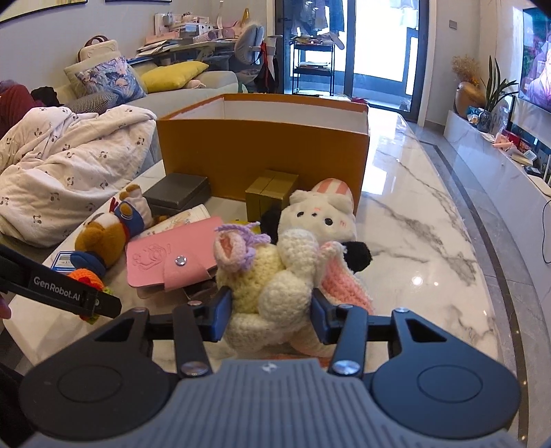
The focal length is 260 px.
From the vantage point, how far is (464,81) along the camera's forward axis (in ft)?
5.25

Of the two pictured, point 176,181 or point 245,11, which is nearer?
point 176,181

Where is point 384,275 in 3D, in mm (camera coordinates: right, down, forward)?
(118, 45, 249)

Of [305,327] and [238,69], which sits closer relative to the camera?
[305,327]

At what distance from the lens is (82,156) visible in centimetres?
62.7

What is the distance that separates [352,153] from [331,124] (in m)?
0.21

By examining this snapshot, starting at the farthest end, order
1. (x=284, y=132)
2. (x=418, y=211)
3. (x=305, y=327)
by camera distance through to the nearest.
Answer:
(x=418, y=211)
(x=284, y=132)
(x=305, y=327)

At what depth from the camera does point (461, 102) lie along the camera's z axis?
161.8 cm

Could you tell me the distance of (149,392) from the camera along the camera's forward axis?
0.144 feet

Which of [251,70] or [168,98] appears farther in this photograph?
[251,70]

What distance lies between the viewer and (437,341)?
65 mm

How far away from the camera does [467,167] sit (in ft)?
5.07

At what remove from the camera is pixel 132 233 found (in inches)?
10.17

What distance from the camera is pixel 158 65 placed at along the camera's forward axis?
64.68 inches

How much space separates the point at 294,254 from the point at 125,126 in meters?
0.91

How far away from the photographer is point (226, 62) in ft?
5.94

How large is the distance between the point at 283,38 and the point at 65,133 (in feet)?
8.57

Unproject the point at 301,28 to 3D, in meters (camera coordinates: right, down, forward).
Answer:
(0.351, -2.392, 2.313)

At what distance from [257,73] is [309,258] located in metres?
2.12

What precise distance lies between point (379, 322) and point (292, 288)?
4.3 cm

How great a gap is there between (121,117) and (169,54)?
54.88 inches

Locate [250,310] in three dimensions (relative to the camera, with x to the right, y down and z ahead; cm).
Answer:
(-1.0, 3.8, 12.1)

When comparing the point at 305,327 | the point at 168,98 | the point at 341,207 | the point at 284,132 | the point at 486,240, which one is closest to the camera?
the point at 305,327
